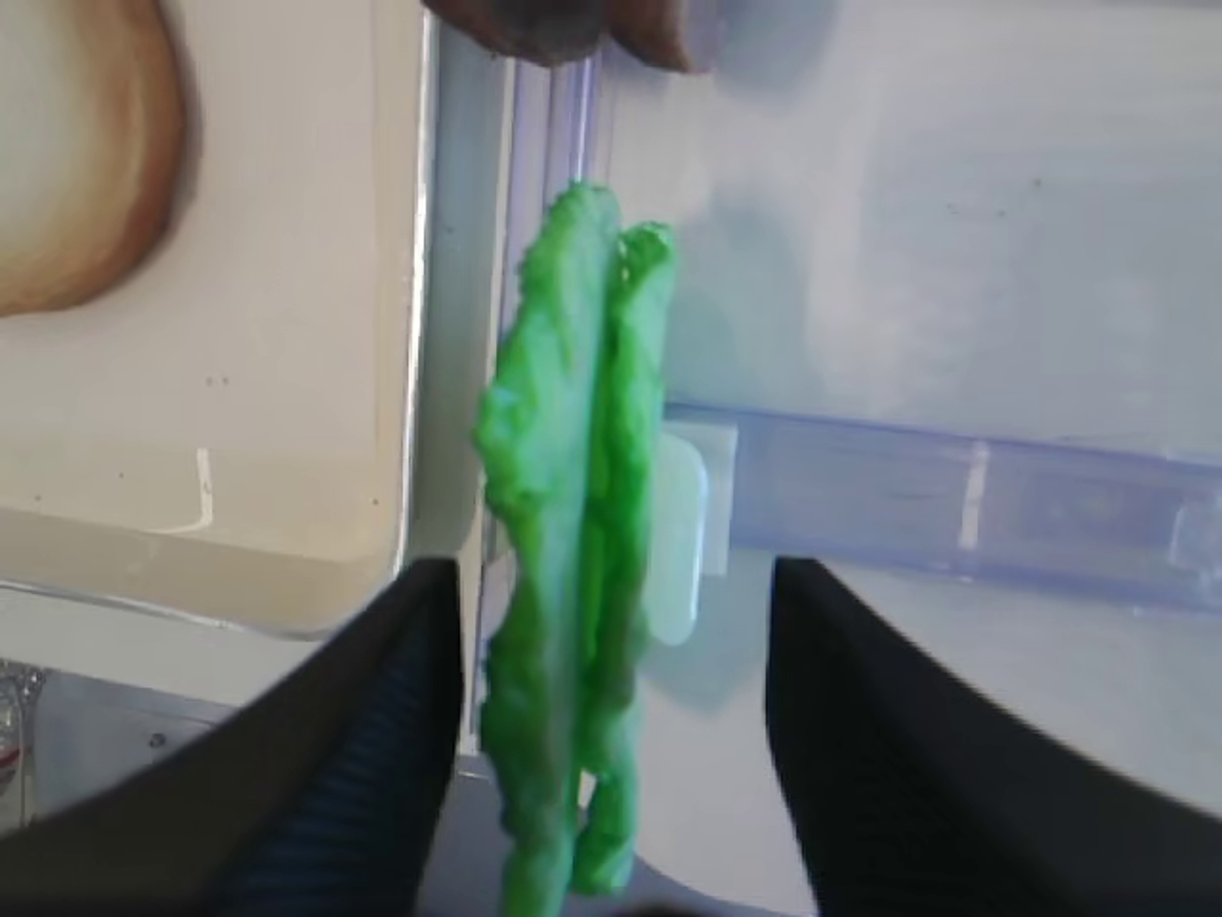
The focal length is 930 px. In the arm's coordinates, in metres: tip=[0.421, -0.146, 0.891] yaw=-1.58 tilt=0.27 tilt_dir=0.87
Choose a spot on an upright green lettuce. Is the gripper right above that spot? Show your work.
Upright green lettuce: pixel (571, 554)
Going straight down, the gripper lands at: (615, 686)
Gap right in the picture ~ -0.005 m
Gap up in the picture ~ 0.018 m
Picture right, in the arm's axes = (cos(yaw), sin(yaw)) = (cos(-1.58), sin(-1.58)) = (-0.009, -1.000)
Picture up, in the arm's axes = (-sin(yaw), cos(yaw)) = (1.000, -0.009)
Move = gap right * picture right + gap up * picture up = -0.005 * (-0.009, -1.000) + 0.018 * (1.000, -0.009) = (0.018, 0.005) m
Target = tip + move = (0.421, -0.146) + (0.018, 0.005) = (0.439, -0.141) m
Length of the move = sqrt(0.018**2 + 0.005**2) = 0.019 m
Lined up (within 0.02 m)? 0.019 < 0.02, so yes
